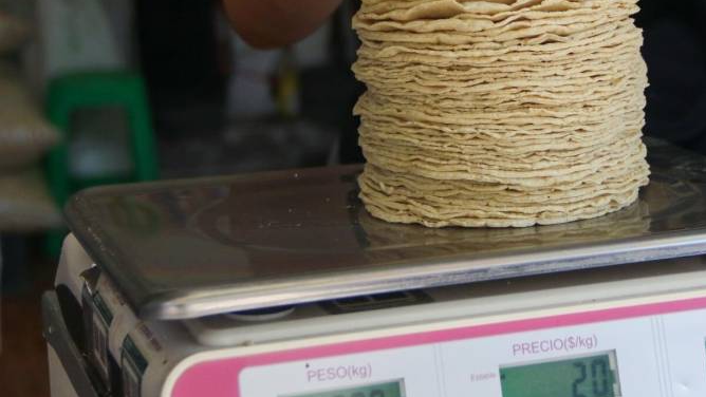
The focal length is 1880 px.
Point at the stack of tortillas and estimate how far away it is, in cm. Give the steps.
Pixel: (501, 93)
Opposite edges: (357, 104), (645, 84)
Size in the image = √((645 − 357)² + (104 − 84)²) = 289 px
Physical size ≈ 15.7 cm
Depth = focal length × physical size ÷ size in the image = 1880 × 15.7 ÷ 289 = 102.1 cm
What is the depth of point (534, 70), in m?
1.00
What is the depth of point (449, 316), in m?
0.92
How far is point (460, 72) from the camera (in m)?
1.00
